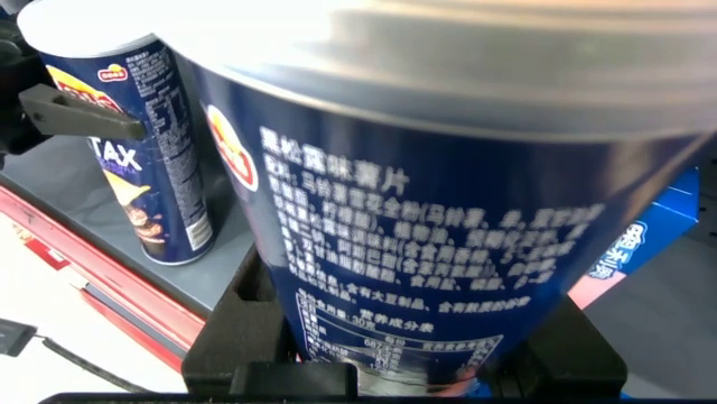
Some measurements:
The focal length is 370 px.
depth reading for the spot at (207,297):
0.305 m.
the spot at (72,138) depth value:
0.427 m.
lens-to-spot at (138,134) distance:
0.207 m.
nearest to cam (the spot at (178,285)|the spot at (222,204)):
The spot at (178,285).
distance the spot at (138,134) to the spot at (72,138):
0.306 m.
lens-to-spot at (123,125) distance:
0.201 m.
